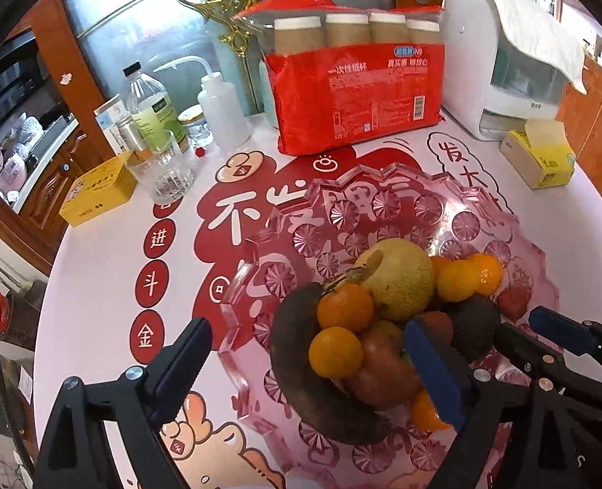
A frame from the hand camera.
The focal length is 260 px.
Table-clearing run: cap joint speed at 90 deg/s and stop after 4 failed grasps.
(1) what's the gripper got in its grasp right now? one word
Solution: Nothing
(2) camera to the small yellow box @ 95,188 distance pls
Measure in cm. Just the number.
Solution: 34
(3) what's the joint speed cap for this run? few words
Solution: 90 deg/s
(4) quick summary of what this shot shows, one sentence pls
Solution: Black gripper arms reach over a table with a pink patterned tray of mixed fruit, with a red package, bottles and yellow boxes around it.
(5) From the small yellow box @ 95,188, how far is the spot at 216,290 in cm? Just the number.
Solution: 32
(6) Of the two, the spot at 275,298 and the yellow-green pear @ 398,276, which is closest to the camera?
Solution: yellow-green pear @ 398,276
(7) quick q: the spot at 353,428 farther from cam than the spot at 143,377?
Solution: Yes.
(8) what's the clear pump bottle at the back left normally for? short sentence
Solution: It's used to dispense liquid by pressing or squeezing.
